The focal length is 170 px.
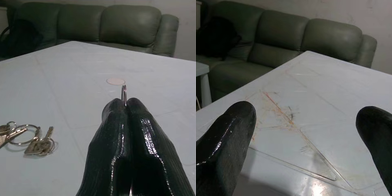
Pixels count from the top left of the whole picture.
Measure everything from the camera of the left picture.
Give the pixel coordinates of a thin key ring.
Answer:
(123, 92)

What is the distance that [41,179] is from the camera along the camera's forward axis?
18.8 cm

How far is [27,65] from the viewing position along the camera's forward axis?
51.6cm

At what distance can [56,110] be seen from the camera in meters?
0.309

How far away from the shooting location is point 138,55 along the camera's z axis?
2.585 ft

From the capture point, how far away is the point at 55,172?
19.5 cm

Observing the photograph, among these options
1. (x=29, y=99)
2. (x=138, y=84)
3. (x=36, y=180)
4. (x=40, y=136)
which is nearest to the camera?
(x=36, y=180)

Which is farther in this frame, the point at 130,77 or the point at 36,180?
the point at 130,77

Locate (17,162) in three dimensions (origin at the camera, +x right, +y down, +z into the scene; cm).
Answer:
(-9.6, 7.8, 20.8)

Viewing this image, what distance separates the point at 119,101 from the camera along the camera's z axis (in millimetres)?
96

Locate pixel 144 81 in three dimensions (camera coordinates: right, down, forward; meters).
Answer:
(0.126, -0.043, 0.439)

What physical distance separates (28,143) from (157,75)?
395mm

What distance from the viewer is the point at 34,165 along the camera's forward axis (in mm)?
205

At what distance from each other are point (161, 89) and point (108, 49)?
1.646ft

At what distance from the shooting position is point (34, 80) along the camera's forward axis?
42.5 centimetres

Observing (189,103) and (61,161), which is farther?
(189,103)

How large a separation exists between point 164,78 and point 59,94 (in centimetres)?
29.8

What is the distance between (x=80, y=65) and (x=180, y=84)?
0.307m
